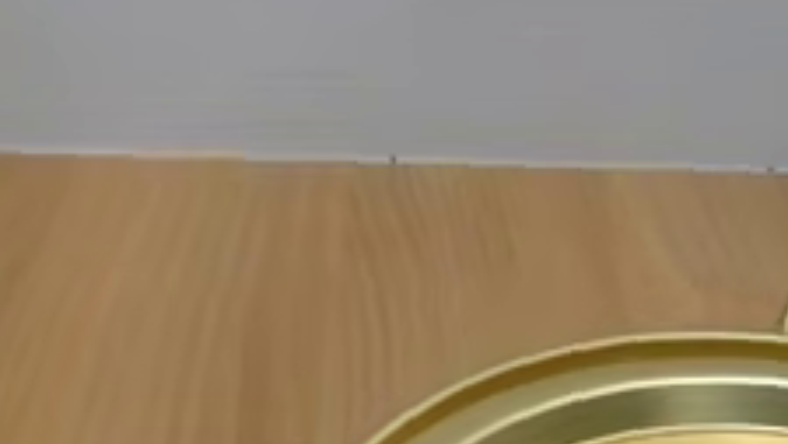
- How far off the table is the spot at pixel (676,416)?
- It's 7 cm up.
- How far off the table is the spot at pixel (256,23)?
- Its height is 5 cm.
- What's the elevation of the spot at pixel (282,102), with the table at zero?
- Its height is 2 cm.
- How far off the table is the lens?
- The camera is at 23 cm.
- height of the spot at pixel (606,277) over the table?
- It's 0 cm up.
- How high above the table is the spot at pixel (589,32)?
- Its height is 5 cm.
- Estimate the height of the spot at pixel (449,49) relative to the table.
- Its height is 4 cm.
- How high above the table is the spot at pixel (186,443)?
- Its height is 0 cm.
